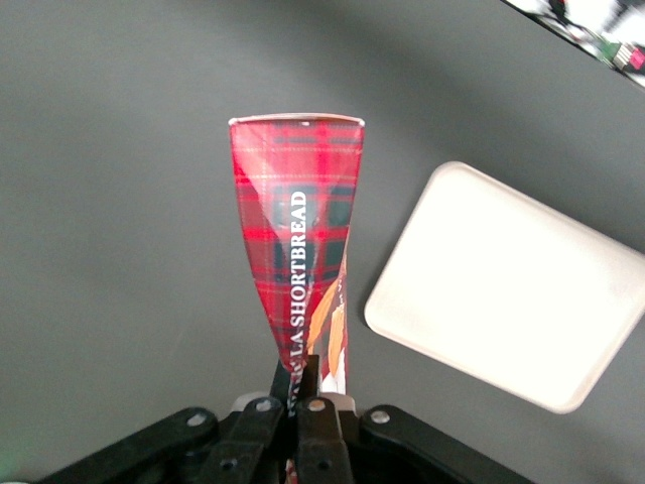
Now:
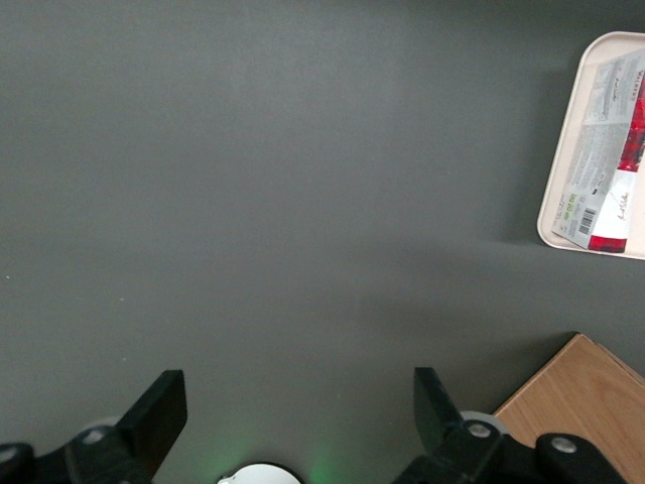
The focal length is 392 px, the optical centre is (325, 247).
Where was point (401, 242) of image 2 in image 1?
[240, 288]
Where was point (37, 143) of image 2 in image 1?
out of view
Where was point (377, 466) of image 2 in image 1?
out of view
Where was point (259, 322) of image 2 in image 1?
[70, 327]
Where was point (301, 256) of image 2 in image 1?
[136, 272]
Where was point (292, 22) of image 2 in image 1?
[192, 44]
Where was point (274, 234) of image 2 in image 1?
[113, 241]
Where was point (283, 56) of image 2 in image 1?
[173, 72]
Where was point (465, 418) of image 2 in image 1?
on the gripper
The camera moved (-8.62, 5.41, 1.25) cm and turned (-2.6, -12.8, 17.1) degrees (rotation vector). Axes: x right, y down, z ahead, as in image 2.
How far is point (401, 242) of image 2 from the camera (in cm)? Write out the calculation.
Same point in image 1: (240, 288)
Lens distortion: small
Corrected for the turn = (240, 288) rotated by (2.6, 12.8, -17.1) degrees = (341, 279)
Parallax in x = 341 − 401 = -60 px
Pixels from centre = 341 − 325 = 16 px
Depth = (focal length × move right − pixels from centre × move ahead) ÷ parallax = (392 × (-8.62) − 16 × 1.25) ÷ (-60) = (-3379.04 − 20) ÷ (-60) = -3399.04 ÷ (-60) = 56.7 cm
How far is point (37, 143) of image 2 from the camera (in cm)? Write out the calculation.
Same point in image 1: out of view, so can't triangulate
Estimated depth ≈ 58.6 cm
